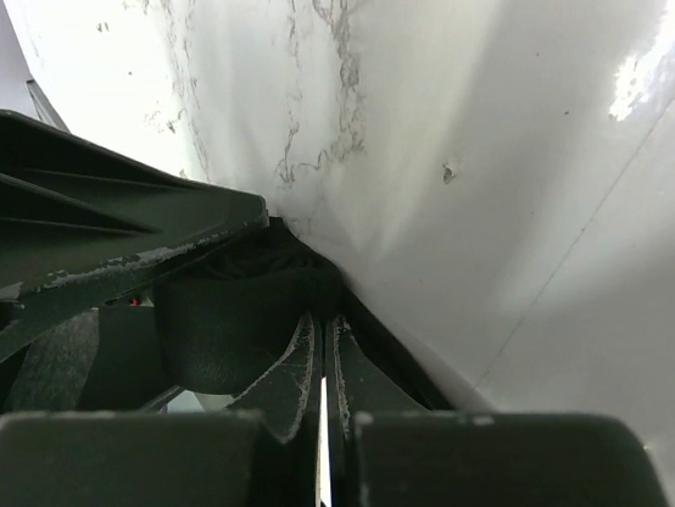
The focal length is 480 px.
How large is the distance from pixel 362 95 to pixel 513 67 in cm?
3.8

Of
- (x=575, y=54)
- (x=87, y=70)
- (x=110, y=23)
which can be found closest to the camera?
(x=575, y=54)

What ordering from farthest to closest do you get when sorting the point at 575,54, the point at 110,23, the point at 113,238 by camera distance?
the point at 110,23, the point at 113,238, the point at 575,54

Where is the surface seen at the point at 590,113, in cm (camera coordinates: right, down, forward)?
(3.7, -2.0, 6.9)

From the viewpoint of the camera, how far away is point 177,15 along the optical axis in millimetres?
166

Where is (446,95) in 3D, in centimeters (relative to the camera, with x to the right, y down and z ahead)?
(2.0, -2.9, 8.8)

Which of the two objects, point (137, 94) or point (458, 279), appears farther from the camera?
point (137, 94)

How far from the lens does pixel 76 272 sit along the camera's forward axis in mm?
107

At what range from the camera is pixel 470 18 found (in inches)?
3.07

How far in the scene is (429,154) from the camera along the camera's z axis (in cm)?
9.7

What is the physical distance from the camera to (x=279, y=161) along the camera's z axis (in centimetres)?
14.9

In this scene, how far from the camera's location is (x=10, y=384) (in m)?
0.155

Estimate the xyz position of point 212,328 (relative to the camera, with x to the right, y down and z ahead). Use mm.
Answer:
(-36, 22, 136)

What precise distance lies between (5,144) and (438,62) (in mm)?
116

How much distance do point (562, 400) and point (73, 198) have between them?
12.4 centimetres

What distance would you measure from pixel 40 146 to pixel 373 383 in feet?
0.367

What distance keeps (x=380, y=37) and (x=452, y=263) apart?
0.049 meters

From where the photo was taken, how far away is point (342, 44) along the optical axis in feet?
0.344

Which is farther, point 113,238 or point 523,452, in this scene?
point 113,238

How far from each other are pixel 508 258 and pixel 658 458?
0.140ft

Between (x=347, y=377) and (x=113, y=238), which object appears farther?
(x=113, y=238)

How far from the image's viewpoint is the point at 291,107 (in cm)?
13.1

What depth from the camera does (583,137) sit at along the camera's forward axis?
0.071 meters
